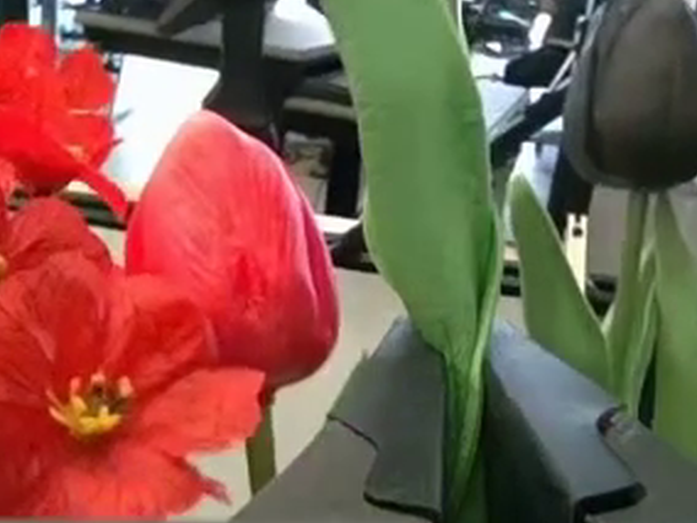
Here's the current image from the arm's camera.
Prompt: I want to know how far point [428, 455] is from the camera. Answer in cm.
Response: 6.8 centimetres

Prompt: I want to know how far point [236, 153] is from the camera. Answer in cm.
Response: 13.1 centimetres

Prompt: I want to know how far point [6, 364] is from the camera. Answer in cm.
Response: 8.9 centimetres

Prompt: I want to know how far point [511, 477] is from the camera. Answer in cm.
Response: 7.4 centimetres

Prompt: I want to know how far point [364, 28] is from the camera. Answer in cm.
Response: 9.3 centimetres

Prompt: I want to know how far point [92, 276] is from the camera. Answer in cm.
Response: 9.8 centimetres

